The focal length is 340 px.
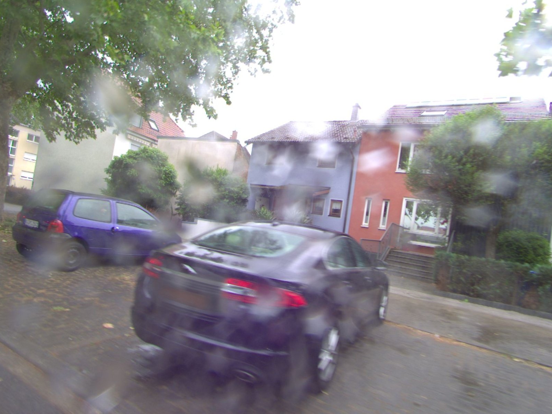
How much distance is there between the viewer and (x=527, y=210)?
32.2 ft

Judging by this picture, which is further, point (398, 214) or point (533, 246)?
point (398, 214)

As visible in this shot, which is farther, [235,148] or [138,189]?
[235,148]

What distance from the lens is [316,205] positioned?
743 inches

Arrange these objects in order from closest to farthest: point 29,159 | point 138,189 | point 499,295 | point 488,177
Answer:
point 499,295, point 488,177, point 138,189, point 29,159

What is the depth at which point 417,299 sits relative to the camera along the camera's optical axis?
8.35 metres

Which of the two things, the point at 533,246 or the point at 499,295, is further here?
the point at 533,246

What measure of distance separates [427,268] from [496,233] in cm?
280

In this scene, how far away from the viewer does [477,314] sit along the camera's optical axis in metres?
7.55

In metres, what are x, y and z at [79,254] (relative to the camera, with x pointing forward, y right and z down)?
(6.40, -3.68, 0.85)

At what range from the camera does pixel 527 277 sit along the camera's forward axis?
8.41 m

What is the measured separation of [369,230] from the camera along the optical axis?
17.0 m

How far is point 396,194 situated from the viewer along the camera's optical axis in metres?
16.5

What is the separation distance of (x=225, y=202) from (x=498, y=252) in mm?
13085

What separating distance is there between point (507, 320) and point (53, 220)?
9427mm

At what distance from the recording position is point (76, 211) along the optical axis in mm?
6596

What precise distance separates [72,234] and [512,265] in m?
10.0

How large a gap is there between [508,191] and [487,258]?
7.00 feet

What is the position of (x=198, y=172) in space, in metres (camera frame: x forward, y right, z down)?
(20.57, -4.62, -2.00)

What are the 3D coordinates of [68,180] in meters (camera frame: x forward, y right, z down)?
(29.95, -18.02, -2.21)

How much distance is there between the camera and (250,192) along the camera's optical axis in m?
21.4

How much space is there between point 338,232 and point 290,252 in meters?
14.9

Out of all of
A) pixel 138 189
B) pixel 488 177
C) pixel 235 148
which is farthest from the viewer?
pixel 235 148
